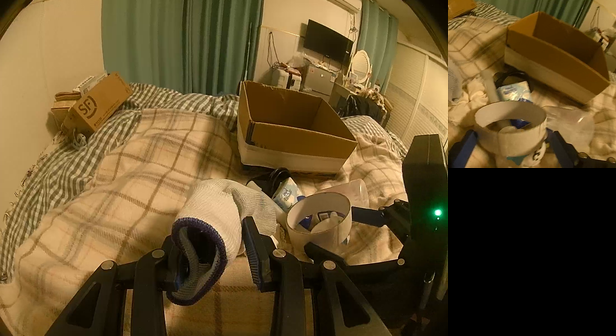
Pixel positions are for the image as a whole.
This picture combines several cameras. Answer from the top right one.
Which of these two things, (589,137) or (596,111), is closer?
(589,137)

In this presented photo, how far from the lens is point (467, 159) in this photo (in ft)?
0.22

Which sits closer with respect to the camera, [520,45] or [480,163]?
[480,163]

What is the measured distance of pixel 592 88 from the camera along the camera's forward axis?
8.06 inches

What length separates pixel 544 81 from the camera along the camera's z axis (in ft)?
0.77

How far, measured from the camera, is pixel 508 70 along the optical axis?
0.856 ft

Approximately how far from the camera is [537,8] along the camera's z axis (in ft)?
6.06

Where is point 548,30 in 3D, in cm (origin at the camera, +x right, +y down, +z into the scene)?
(5.8, -17.2, 33.1)

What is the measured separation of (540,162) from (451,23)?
49.7cm

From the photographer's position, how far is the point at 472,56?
0.24 meters

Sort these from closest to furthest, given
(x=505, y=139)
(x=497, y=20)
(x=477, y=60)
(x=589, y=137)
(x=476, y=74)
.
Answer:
1. (x=505, y=139)
2. (x=589, y=137)
3. (x=476, y=74)
4. (x=477, y=60)
5. (x=497, y=20)

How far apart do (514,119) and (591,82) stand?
15.5 cm

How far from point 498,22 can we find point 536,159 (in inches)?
16.19

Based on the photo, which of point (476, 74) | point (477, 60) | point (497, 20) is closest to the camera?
point (476, 74)

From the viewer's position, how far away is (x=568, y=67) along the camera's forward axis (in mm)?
193

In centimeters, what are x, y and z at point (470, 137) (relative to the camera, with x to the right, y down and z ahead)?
(-5.4, 4.7, 8.2)

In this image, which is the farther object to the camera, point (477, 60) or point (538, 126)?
point (477, 60)

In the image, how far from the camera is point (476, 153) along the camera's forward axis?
0.10 m

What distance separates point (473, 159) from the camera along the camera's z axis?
88 mm

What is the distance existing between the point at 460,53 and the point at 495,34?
0.363 feet

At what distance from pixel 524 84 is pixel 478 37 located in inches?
7.13

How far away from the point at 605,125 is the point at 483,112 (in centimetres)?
22.2

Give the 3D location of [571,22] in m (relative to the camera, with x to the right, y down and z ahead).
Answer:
(0.795, -1.199, 1.866)
